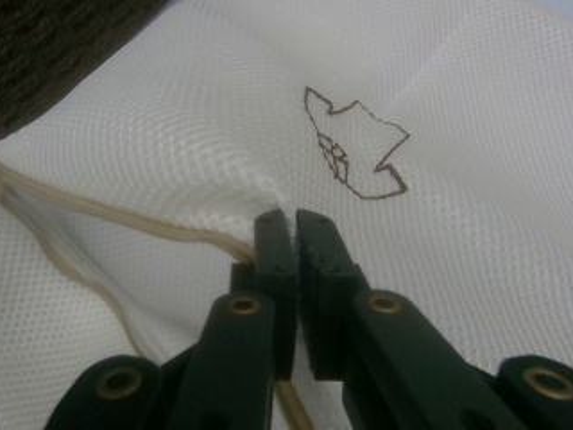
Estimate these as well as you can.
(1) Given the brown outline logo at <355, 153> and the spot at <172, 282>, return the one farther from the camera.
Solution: The brown outline logo at <355, 153>
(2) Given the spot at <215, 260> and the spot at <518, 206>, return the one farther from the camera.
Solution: The spot at <518, 206>
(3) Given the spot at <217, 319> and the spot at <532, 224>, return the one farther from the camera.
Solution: The spot at <532, 224>
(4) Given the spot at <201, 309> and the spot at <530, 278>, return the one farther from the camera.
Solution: The spot at <530, 278>
